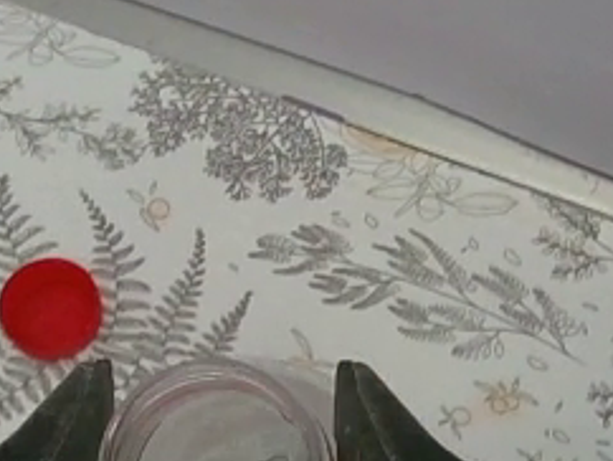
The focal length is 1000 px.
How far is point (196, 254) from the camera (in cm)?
33.2
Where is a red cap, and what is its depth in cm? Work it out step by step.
Location: (51, 297)
Edges: (50, 259), (50, 358)
Apparent span = 358 - 259 = 99 px
Actual span ~ 3.1 cm
Depth = focal length * actual span / apparent span = 1000 * 3.1 / 99 = 31.3 cm
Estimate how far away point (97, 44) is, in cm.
36.8
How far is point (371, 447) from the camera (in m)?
0.108
